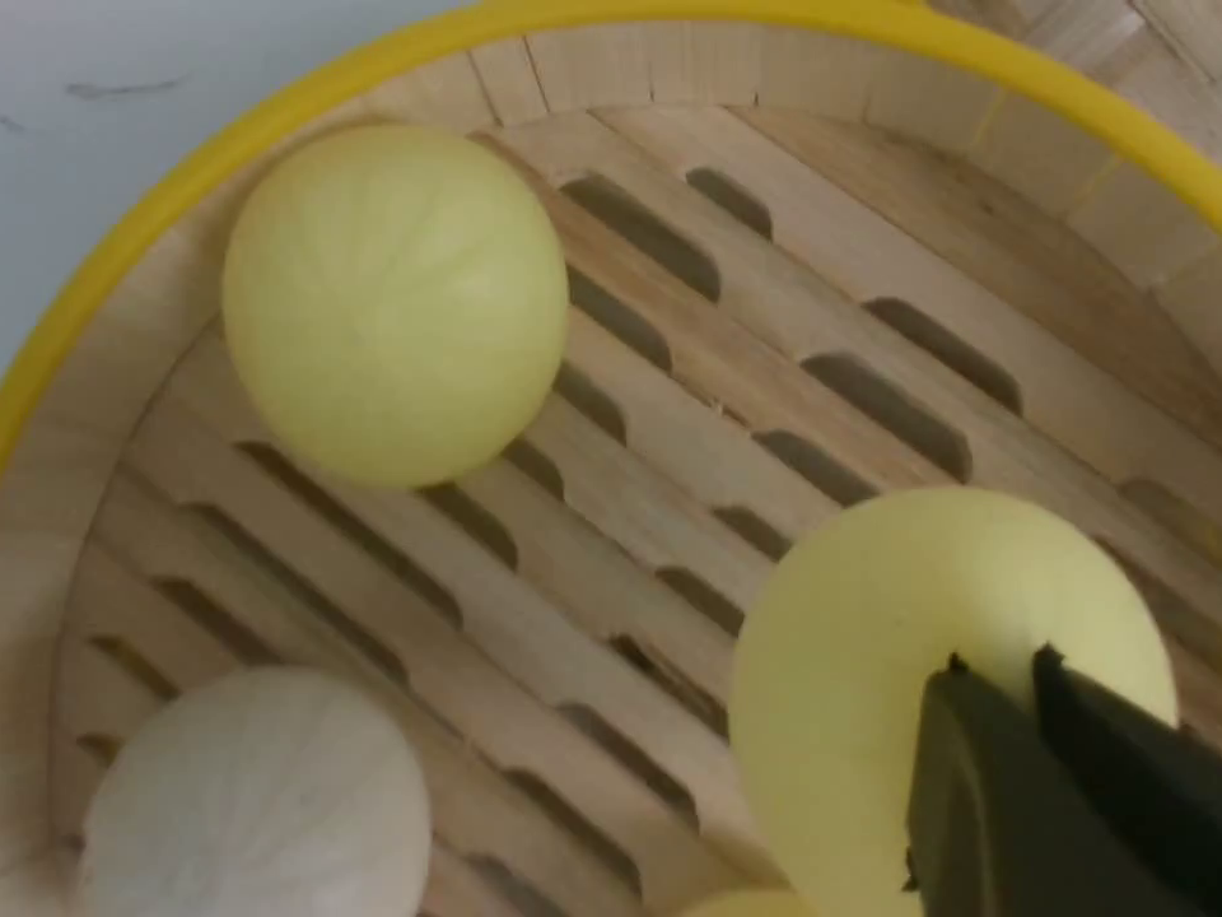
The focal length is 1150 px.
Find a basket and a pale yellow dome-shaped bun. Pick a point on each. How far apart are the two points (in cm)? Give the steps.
Basket: at (934, 282), depth ≈ 19.5 cm
Pale yellow dome-shaped bun: at (946, 571), depth ≈ 12.6 cm
Gap in the image plane ≈ 4.8 cm
Depth gap = 19.5 − 12.6 = 6.9 cm
Total distance = √(gap in the image plane² + depth gap²) = √(4.8² + 6.9²) = 8.4 cm
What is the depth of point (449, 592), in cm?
20.0
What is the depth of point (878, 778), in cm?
12.5
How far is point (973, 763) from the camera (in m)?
0.093
